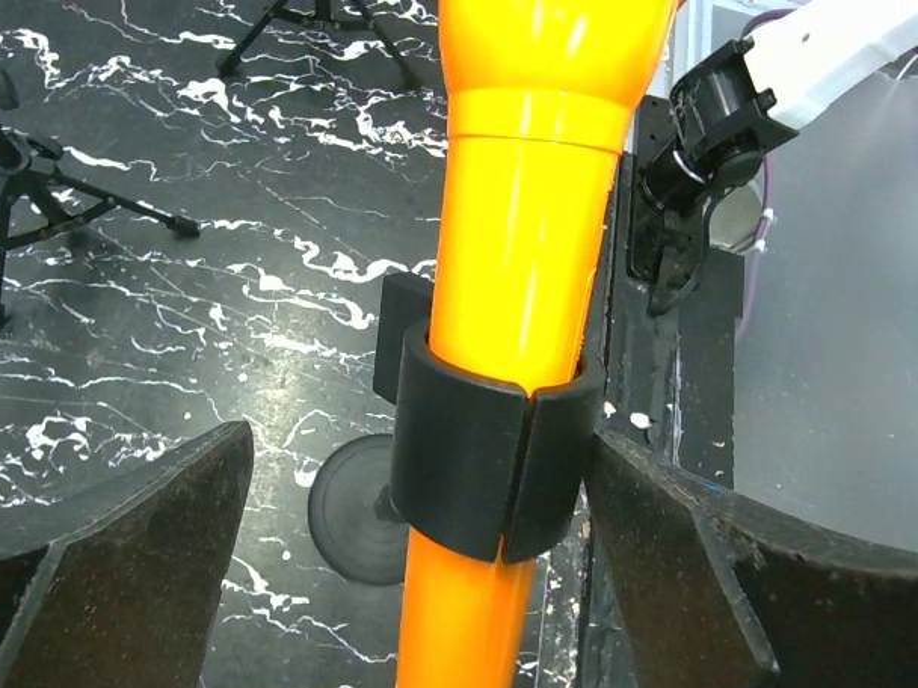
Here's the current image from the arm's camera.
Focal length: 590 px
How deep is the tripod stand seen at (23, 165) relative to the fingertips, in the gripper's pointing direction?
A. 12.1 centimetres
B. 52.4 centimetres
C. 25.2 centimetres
C.
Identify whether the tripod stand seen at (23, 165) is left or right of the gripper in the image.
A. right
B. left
B.
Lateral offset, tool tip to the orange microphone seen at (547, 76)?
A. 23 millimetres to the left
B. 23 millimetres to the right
B.
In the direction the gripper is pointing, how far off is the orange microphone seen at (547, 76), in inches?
0.8 inches.
